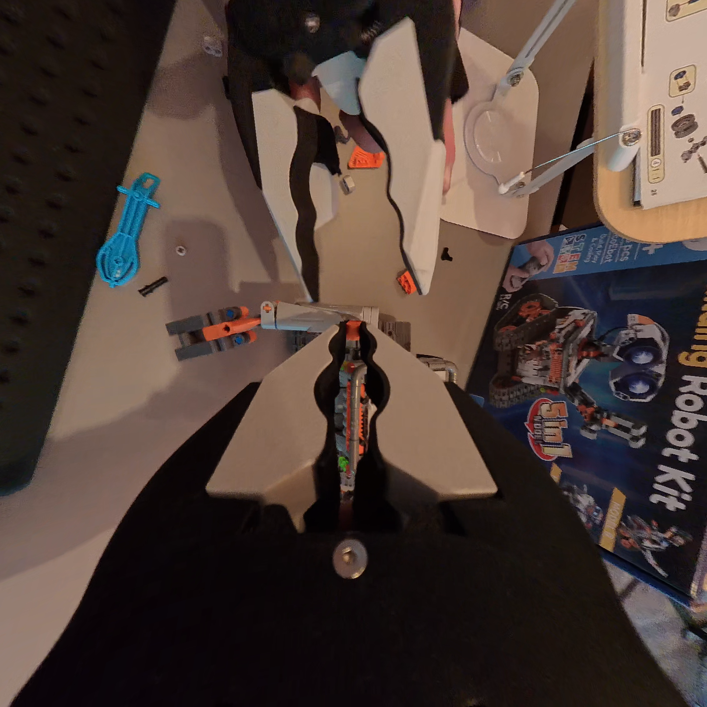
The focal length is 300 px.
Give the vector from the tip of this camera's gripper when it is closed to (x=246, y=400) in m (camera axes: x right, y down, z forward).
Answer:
(-0.032, 0.029, -0.066)

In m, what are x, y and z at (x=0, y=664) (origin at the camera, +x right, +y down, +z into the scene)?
(-0.280, 0.247, 0.235)

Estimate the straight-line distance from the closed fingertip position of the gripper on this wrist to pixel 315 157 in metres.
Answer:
0.090

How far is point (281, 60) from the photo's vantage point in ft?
0.431

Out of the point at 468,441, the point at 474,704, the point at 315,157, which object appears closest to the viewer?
the point at 474,704

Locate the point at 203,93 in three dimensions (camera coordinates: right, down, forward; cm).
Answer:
(-13.2, -22.9, 26.1)

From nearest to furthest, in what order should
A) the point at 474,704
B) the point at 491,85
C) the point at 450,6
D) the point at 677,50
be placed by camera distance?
the point at 474,704 < the point at 450,6 < the point at 677,50 < the point at 491,85

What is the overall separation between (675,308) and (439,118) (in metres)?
0.280

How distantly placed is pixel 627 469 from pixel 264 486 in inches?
12.07

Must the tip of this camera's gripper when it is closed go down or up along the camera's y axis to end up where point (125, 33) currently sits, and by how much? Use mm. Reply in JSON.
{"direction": "up", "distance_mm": 225}

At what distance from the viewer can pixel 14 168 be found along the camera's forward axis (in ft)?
0.668

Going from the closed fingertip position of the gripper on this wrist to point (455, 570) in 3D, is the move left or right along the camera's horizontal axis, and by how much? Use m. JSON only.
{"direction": "right", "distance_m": 0.016}

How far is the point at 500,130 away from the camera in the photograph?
0.381 metres

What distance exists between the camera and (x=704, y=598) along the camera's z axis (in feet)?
0.655

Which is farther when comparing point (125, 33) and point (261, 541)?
point (125, 33)

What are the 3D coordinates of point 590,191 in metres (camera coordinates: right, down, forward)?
(0.380, -0.261, 0.477)

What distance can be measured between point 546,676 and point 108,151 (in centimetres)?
34.5

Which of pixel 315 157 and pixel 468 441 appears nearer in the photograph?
pixel 468 441

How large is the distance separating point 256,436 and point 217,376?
0.766 ft

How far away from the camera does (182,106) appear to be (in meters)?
0.256

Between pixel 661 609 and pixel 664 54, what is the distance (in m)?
3.826

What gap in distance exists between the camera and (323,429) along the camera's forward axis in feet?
0.254

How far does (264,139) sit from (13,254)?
20.6 cm

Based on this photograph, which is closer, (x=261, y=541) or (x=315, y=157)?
(x=261, y=541)

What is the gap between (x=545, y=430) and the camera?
0.987 feet

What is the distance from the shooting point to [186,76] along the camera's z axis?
0.255 m

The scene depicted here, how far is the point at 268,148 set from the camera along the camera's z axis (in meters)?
0.147
